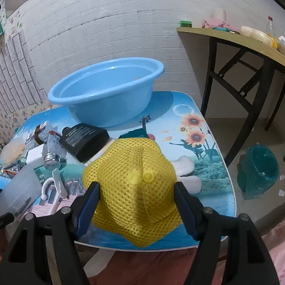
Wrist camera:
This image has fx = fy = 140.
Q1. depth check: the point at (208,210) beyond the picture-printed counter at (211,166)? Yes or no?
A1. no

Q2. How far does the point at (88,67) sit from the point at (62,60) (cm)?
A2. about 49.8 cm

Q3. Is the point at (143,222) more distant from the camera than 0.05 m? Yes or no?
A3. yes

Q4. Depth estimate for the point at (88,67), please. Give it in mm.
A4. about 326 mm

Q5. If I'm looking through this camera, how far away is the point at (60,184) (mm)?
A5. about 168 mm

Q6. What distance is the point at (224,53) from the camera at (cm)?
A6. about 55.7 cm

